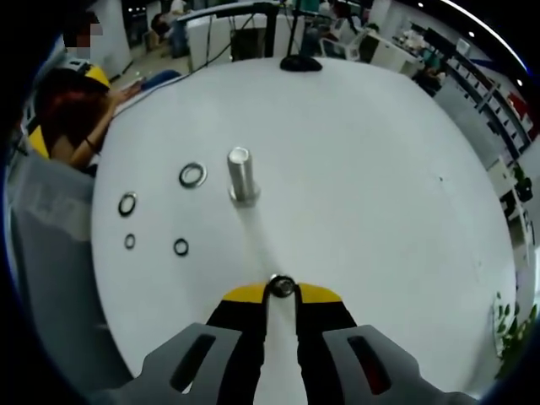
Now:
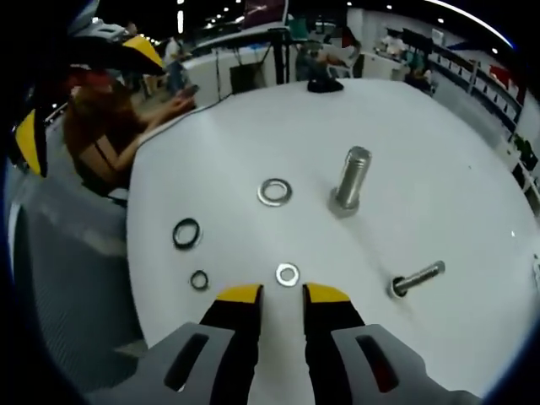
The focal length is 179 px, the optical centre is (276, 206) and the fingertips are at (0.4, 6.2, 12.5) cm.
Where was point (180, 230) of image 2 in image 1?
[124, 202]
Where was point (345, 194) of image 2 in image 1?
[234, 187]
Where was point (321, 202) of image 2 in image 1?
[226, 191]
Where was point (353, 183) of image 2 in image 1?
[239, 181]
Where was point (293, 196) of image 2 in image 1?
[205, 181]
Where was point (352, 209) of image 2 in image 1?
[243, 202]
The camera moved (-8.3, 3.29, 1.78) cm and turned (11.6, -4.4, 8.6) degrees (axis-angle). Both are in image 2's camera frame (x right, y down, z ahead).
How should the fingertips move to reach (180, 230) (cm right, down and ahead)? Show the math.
Match in image 1: (124, 202)
Lens distortion: too large to triangulate
Depth ≈ 16.5 cm
Right of the camera ≈ -9.9 cm
Down from the camera ≈ 2.5 cm
From the fingertips = (right, down, depth) − fingertips = (-9.9, 2.5, 16.5) − (0.4, 6.2, 12.5) = (-10.3, -3.7, 4.0) cm
Between the fingers? no
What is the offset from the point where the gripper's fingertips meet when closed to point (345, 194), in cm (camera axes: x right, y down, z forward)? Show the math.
Match in image 1: (234, 187)
Lens distortion: small
Corrected for the turn = (234, 187) rotated by (-11.6, 4.4, -8.6) degrees = (249, 229)
Disparity in x = 249 − 345 = -96 px
Pixels from centre = 249 − 276 = -27 px
Depth = (focal length × move right − pixels from centre × move ahead) ÷ disparity = (179 × (-8.3) − (-27) × 1.78) ÷ (-96) = (-1485.7 − (-48.06)) ÷ (-96) = -1437.64 ÷ (-96) = 15.0 cm
Right of the camera ≈ 6.1 cm
Down from the camera ≈ -1.0 cm
From the fingertips = (right, down, depth) − fingertips = (6.1, -1.0, 15.0) − (0.4, 6.2, 12.5) = (5.7, -7.2, 2.5) cm
Between the fingers? no
